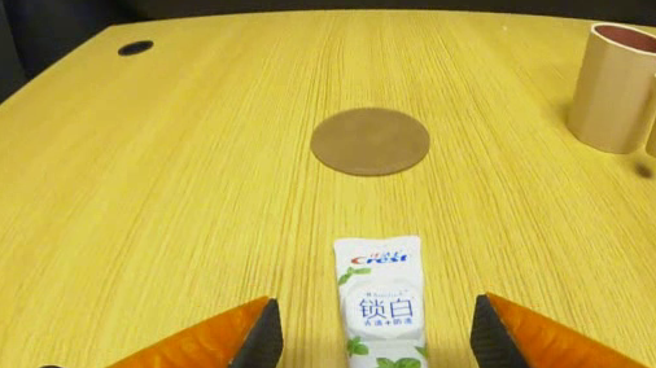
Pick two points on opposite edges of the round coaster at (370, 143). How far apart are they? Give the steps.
True span ≈ 9.0 cm
Edges: (310, 142), (429, 142)
Span in the image = 429 − 310 = 119 px
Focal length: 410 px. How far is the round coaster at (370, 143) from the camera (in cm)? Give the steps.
Distance = focal length × true span ÷ span in the image = 410 × 9.0 ÷ 119 = 31.0 cm
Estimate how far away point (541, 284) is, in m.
0.198
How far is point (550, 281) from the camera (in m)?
0.199
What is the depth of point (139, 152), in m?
0.296
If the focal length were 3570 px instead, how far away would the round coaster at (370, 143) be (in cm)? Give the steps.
Distance = focal length × true span ÷ span in the image = 3570 × 9.0 ÷ 119 = 270.0 cm
